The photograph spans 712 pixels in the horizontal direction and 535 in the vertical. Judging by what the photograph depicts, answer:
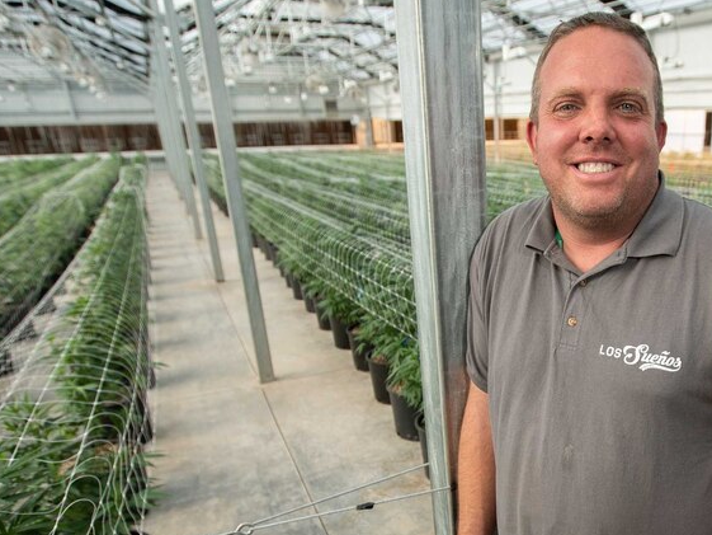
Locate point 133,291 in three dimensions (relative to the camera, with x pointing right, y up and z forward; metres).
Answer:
(-1.87, -0.21, 4.58)

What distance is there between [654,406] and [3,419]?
8.27 feet

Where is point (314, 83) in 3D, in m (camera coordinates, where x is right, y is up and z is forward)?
(-1.10, 5.03, 14.48)

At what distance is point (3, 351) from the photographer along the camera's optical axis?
134 inches

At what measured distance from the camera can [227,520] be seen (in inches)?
108

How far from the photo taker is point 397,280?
317 centimetres

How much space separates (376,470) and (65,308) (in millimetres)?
2694

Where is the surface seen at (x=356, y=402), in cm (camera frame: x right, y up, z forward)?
(1, -98, 377)

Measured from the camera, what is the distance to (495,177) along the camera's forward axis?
31.1ft

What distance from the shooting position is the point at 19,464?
159 cm

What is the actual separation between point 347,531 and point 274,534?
36 cm

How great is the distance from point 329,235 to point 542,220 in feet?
11.0

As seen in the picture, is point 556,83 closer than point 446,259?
Yes

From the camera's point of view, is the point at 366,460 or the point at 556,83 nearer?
the point at 556,83

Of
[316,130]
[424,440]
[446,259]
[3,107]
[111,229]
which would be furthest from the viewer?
[316,130]

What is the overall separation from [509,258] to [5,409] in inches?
96.5

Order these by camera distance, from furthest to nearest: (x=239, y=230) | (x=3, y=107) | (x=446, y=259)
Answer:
(x=3, y=107), (x=239, y=230), (x=446, y=259)

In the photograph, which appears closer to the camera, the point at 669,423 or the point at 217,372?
the point at 669,423

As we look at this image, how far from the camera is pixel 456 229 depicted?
116cm

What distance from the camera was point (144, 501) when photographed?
218 cm

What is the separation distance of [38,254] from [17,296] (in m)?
1.05

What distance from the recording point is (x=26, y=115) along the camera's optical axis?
29.7m

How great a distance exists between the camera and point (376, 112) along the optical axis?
3258 cm
